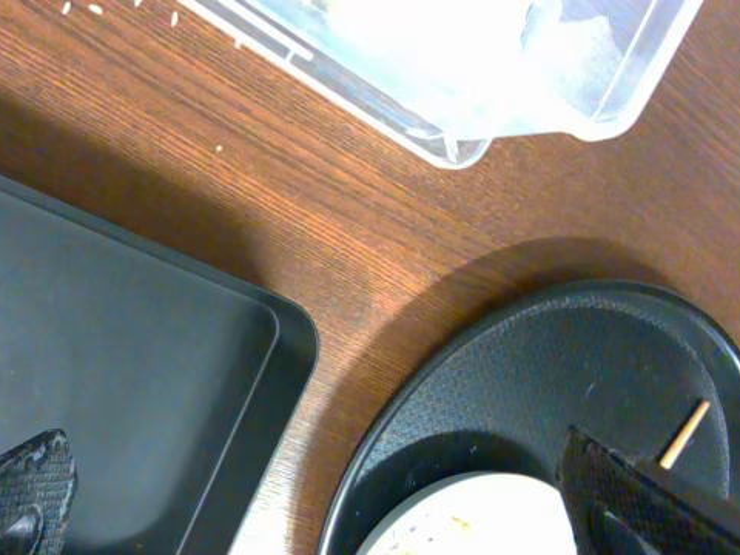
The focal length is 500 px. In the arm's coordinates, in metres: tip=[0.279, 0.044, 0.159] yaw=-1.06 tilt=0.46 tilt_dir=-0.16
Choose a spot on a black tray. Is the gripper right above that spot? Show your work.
Black tray: pixel (26, 355)
Where the gripper would land: (222, 311)
Error right in the picture ≈ -0.091 m
Error up in the picture ≈ -0.017 m
Picture right, in the arm's axes = (cos(yaw), sin(yaw)) = (cos(-1.06), sin(-1.06)) = (0.489, -0.872)
Picture up, in the arm's axes = (-sin(yaw), cos(yaw)) = (0.872, 0.489)
Move = error right × picture right + error up × picture up = -0.091 × (0.489, -0.872) + (-0.017) × (0.872, 0.489) = (-0.059, 0.071) m
Goal = tip + move = (0.279, 0.044) + (-0.059, 0.071) = (0.220, 0.115) m
Distance to move = √((-0.059)² + 0.071²) = 0.092 m
Lined up (within 0.02 m)? 0.092 ≥ 0.02, so no
